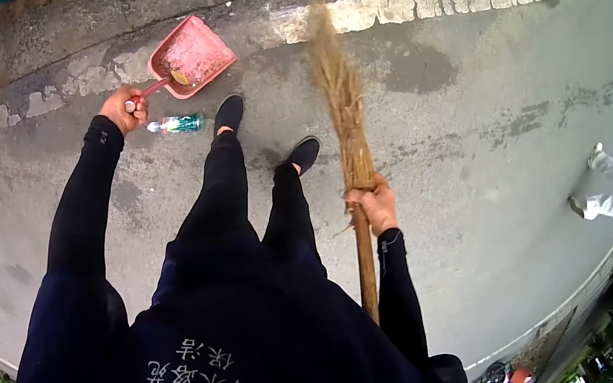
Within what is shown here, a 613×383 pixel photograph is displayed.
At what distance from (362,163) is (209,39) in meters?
0.793

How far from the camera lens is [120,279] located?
5.140ft

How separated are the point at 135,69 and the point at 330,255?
1301 millimetres

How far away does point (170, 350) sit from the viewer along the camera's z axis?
0.569 ft

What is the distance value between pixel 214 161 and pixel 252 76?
1.429 ft

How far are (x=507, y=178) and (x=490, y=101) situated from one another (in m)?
0.596

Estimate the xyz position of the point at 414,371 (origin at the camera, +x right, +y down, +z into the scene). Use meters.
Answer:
(0.120, 0.188, 0.253)

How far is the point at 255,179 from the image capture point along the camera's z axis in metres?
1.296

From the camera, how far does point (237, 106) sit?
111.1 cm

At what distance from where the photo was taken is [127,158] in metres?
1.182

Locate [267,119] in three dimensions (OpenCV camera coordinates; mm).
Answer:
(-154, -295, 1166)

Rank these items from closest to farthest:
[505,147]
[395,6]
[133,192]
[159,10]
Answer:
[159,10]
[395,6]
[133,192]
[505,147]

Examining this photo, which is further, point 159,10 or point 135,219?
point 135,219

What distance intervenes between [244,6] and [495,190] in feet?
5.774

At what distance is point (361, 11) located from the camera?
40.17 inches

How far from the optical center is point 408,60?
3.761ft

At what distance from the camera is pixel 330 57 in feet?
3.011

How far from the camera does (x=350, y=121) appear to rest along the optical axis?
29.86 inches

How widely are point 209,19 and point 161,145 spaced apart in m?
0.586

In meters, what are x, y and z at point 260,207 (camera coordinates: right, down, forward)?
(-0.211, 0.073, 1.345)

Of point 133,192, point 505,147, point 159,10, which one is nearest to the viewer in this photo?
point 159,10
